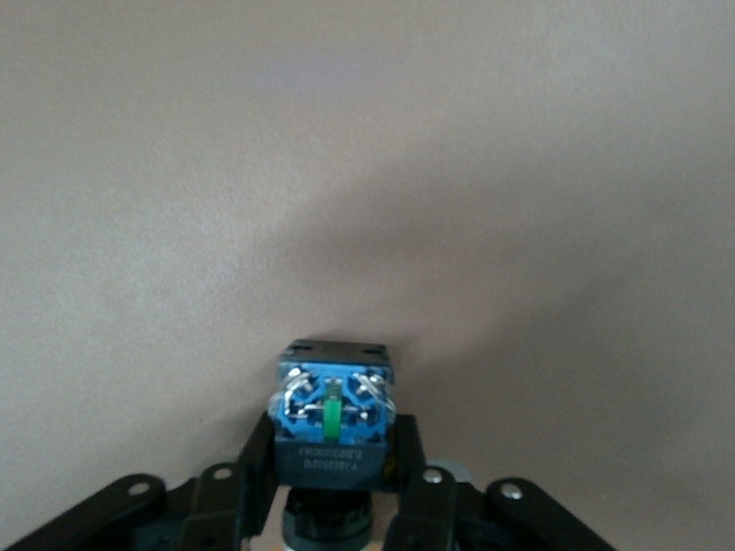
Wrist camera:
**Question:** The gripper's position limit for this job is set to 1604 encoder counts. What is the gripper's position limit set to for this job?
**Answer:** 1604 encoder counts

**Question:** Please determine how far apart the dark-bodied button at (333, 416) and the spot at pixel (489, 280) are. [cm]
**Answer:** Around 7.0 centimetres

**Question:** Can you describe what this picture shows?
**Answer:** A black two-fingered gripper holds a small blue and black part with a green piece in its middle, above a plain greyish-beige surface.

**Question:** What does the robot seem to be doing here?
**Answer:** Gripping or handling a small part

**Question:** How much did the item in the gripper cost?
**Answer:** Can't tell from the photo

